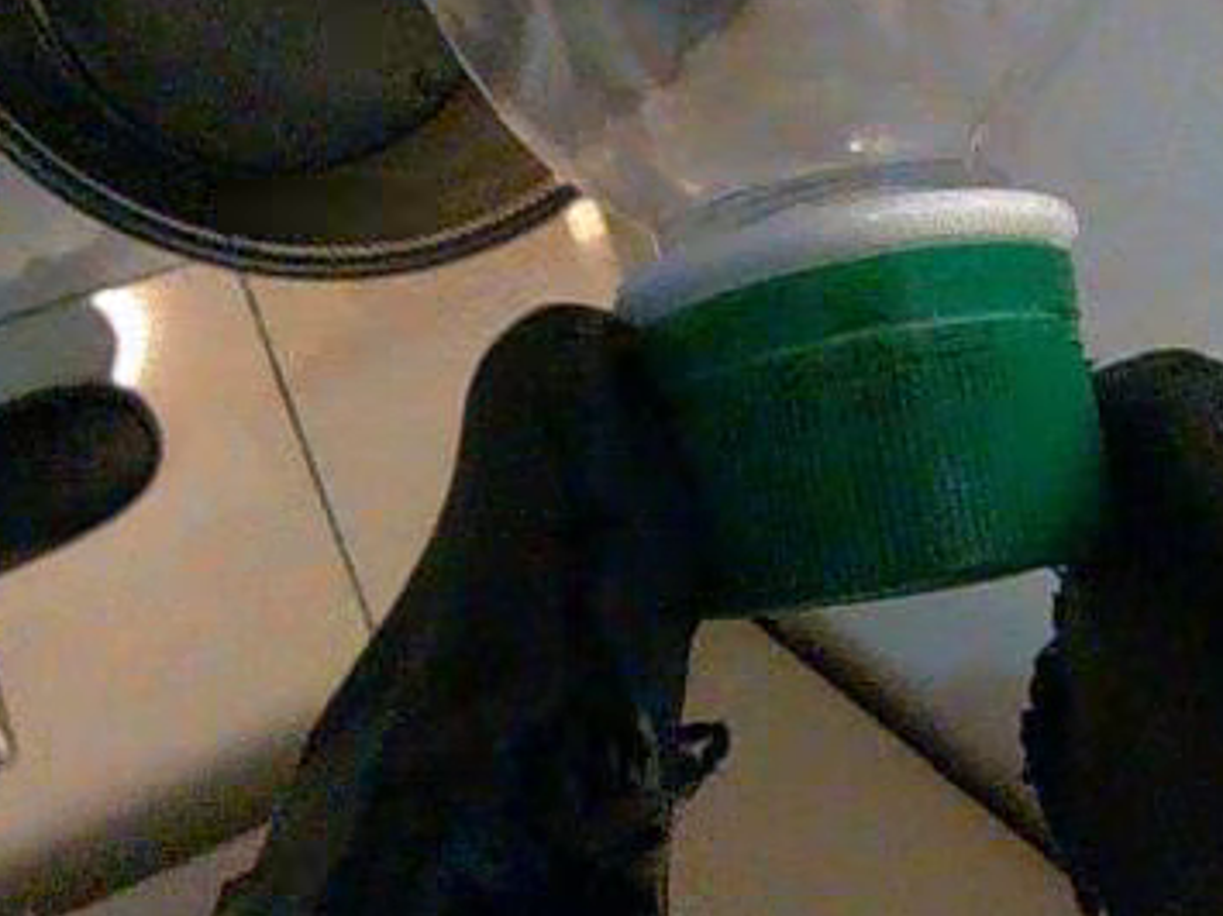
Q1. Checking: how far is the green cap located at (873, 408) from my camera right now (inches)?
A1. Estimated at 3.1 in.

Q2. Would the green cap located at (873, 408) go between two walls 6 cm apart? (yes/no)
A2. yes

